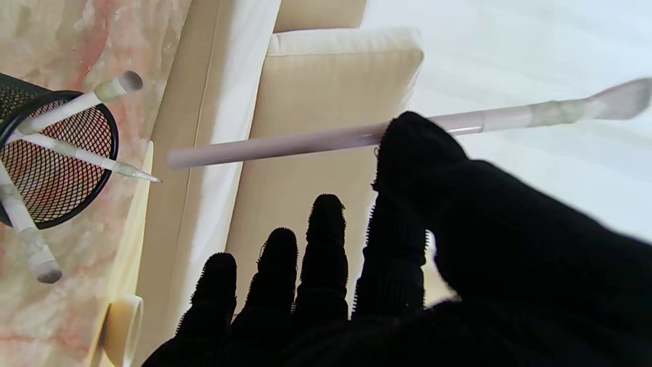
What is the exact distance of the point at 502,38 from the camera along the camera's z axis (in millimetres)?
405

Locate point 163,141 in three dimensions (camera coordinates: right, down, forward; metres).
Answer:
(-0.221, -0.059, 0.400)

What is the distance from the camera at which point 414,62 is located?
1.289 ft

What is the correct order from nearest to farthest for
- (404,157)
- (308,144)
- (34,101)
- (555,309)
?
(555,309), (404,157), (308,144), (34,101)

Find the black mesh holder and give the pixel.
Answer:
(53, 153)

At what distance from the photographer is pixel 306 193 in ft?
1.33

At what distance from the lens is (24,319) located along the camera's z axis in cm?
30.3

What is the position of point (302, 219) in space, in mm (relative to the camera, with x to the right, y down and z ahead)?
(-20, 53, 403)

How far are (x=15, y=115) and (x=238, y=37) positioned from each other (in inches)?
12.36

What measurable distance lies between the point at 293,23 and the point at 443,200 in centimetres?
43.2

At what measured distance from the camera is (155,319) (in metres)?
0.41

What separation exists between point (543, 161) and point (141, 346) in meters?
0.67

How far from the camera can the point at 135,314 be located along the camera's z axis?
1.395 ft

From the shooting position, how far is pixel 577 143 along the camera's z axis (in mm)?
410

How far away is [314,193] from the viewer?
40.3 cm

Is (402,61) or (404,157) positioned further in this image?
(402,61)

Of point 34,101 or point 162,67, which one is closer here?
point 34,101

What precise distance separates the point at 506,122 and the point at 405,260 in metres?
0.07

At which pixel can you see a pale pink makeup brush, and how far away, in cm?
[326,140], 11.1 cm
